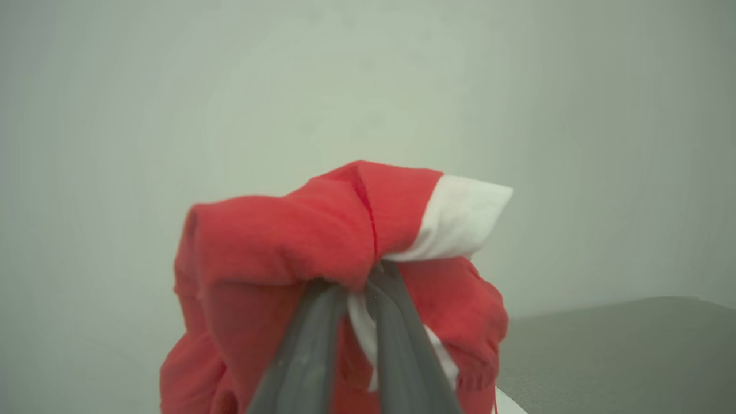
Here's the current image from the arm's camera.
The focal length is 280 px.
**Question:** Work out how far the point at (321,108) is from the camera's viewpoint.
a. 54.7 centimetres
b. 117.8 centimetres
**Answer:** a

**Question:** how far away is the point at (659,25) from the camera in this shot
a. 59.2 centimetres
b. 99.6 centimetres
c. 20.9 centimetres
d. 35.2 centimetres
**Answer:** a

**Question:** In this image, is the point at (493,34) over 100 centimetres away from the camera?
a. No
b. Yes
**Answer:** a

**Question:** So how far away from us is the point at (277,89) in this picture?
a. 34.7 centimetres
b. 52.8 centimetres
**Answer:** b

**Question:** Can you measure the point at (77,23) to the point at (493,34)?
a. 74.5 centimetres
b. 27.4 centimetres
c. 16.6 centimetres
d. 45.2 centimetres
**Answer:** a

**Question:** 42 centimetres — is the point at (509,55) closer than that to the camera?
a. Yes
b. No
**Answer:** b

